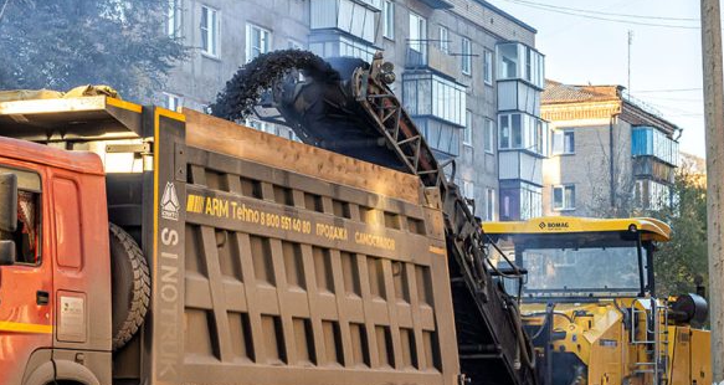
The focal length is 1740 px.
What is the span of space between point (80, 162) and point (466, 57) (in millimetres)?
56607

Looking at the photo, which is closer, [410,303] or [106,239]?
[106,239]

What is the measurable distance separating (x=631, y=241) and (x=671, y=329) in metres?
1.38

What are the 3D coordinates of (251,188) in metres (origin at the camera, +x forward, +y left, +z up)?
(13.55, 0.86, 0.03)

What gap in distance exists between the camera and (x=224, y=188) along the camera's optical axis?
13.1 metres

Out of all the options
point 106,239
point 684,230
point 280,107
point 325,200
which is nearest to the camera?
point 106,239

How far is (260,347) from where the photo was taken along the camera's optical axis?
13357 mm

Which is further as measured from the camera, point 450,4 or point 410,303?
point 450,4

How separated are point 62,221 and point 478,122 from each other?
58.3 metres

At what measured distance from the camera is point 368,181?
15701mm

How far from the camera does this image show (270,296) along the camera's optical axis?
44.5 feet

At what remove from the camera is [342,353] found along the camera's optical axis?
14.7 m

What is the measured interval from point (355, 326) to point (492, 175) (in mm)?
54951

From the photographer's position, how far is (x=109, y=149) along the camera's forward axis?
12.2 meters

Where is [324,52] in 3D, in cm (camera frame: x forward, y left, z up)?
(5235, 112, 419)

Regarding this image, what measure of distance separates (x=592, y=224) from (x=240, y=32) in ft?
87.3

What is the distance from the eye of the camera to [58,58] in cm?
2749

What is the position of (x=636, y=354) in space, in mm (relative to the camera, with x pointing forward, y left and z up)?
(21521, -3372, -1997)

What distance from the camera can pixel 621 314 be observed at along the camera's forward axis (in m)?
21.2

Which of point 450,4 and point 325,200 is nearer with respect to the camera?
point 325,200

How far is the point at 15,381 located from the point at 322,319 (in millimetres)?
4275

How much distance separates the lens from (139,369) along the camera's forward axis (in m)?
11.8

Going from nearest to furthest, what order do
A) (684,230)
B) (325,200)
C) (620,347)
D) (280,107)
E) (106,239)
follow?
(106,239) → (325,200) → (280,107) → (620,347) → (684,230)
